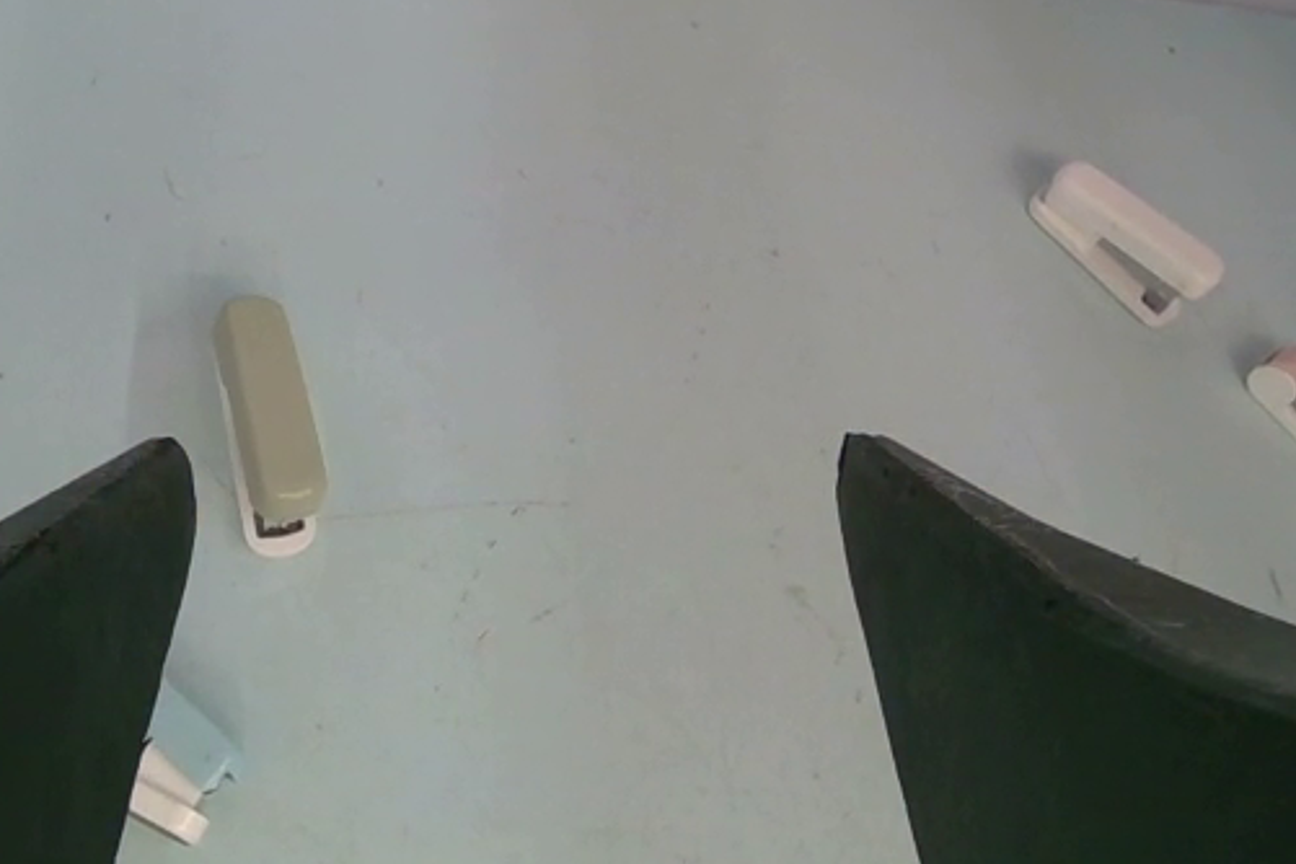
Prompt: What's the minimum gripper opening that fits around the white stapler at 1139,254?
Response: 49 mm

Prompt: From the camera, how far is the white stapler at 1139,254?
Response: 631 mm

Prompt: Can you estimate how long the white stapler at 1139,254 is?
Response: 101 mm

